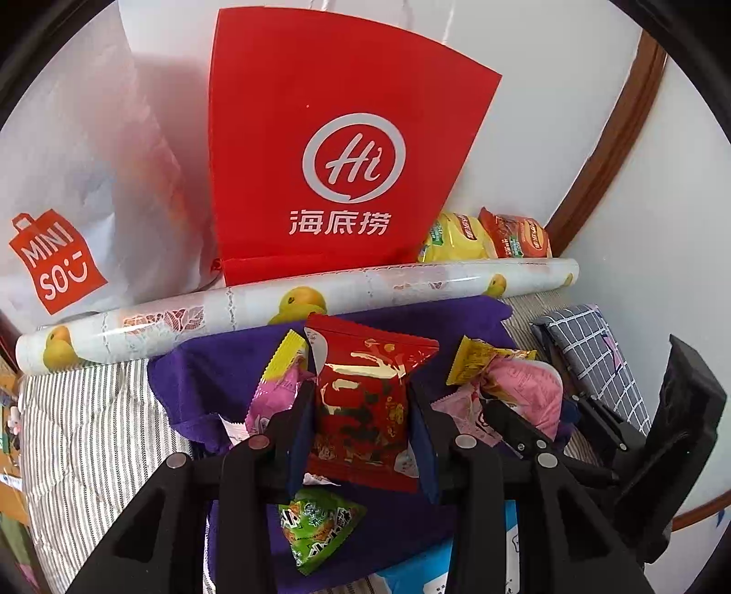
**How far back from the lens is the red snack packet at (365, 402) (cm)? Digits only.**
10.2

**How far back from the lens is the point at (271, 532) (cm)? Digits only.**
15.5

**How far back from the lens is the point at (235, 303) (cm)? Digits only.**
21.1

